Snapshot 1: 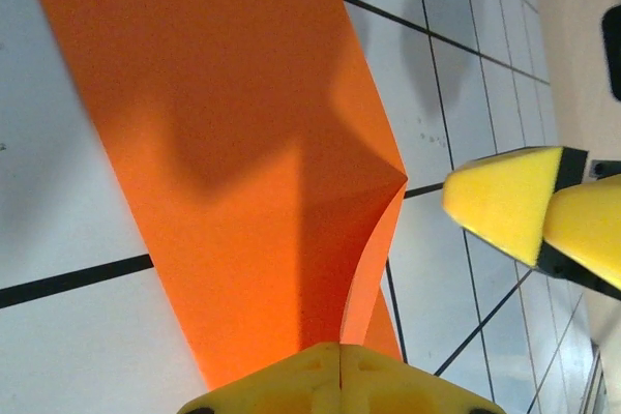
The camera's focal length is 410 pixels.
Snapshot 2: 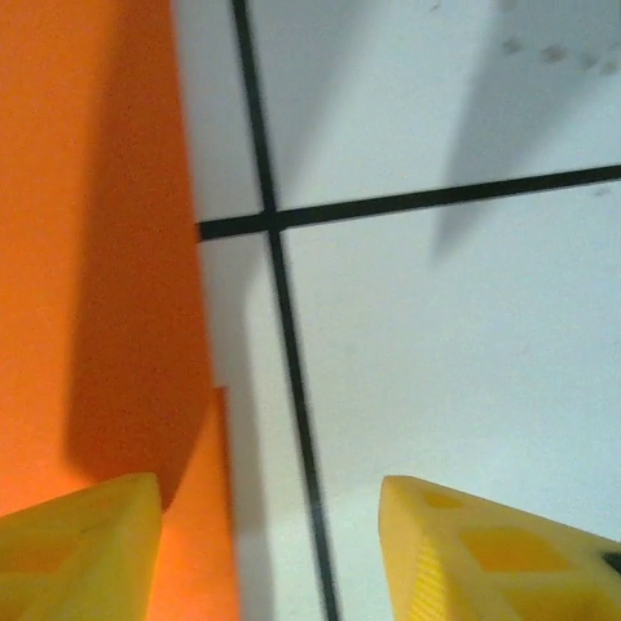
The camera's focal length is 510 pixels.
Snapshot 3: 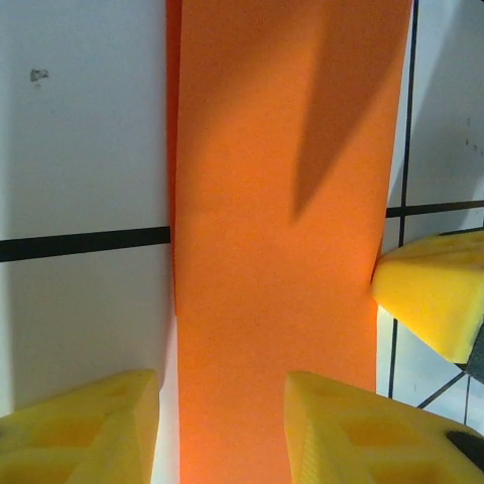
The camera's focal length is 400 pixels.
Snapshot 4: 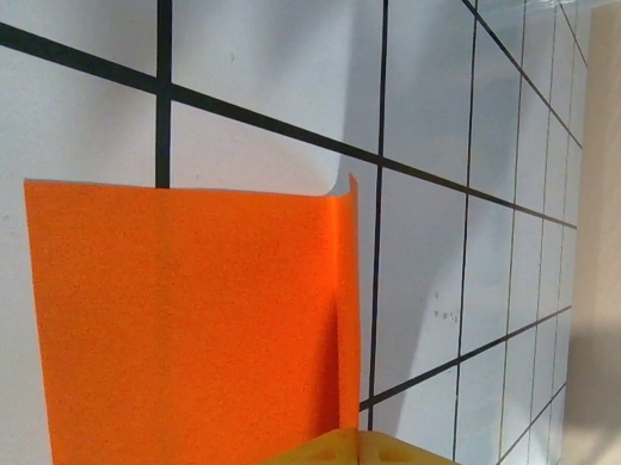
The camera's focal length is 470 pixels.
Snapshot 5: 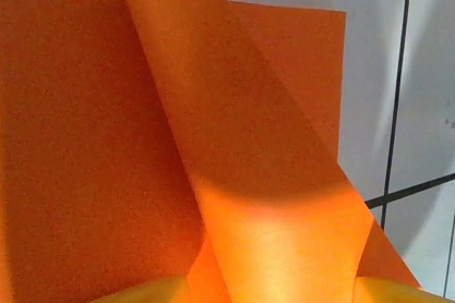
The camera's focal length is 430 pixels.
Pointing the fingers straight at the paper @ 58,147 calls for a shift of 3.7 cm to the left and 3.8 cm up.
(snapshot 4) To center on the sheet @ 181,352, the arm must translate left.
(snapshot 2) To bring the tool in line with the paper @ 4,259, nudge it left.
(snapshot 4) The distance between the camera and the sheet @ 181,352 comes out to 11.6 cm.
